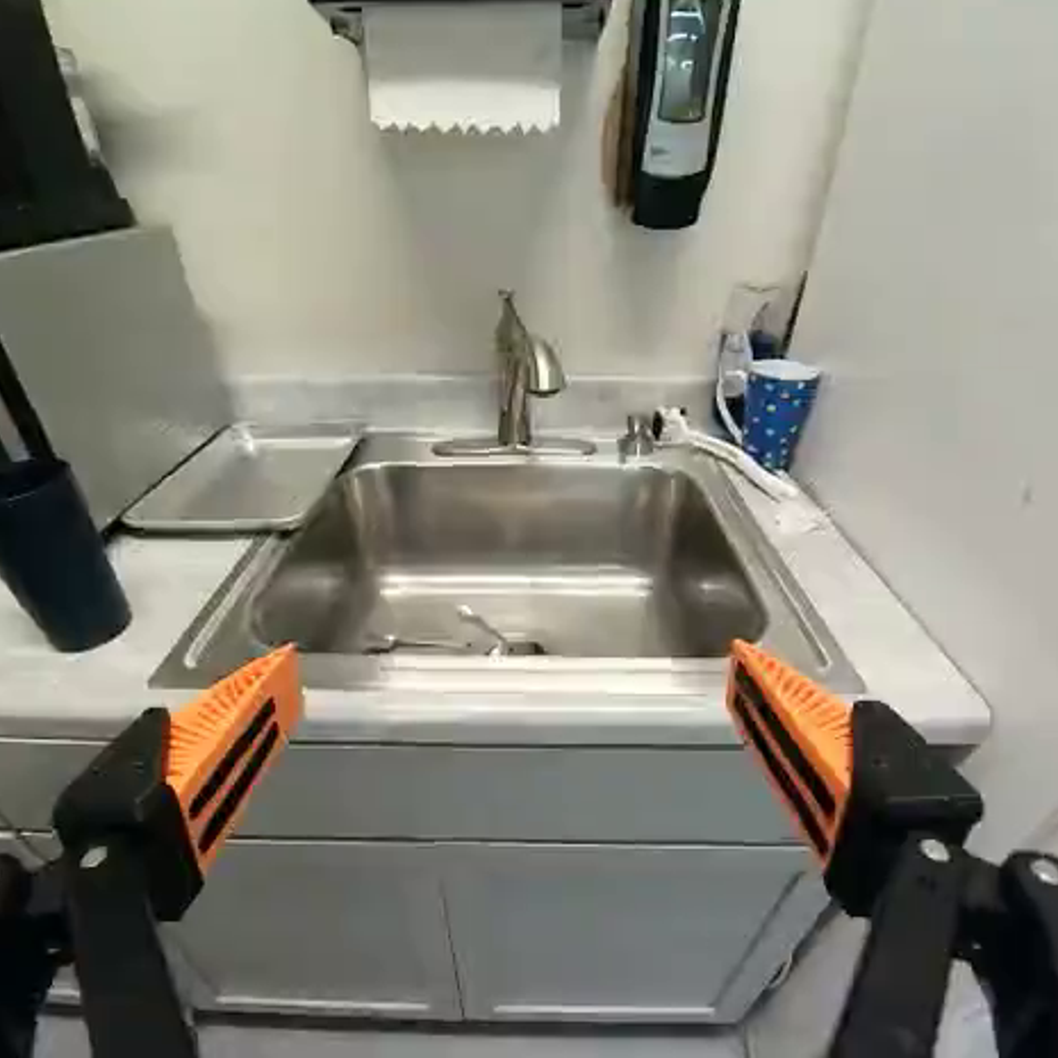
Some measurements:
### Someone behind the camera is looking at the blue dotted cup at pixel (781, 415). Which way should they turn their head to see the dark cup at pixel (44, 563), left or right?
Left.

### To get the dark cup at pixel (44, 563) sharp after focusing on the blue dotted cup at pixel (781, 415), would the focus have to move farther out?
No.

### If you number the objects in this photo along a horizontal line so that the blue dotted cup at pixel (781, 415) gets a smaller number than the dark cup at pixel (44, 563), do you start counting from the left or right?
Right.

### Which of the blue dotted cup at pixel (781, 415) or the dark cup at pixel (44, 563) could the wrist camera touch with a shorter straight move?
The dark cup.

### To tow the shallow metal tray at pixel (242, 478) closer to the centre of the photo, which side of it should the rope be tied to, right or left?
Right.

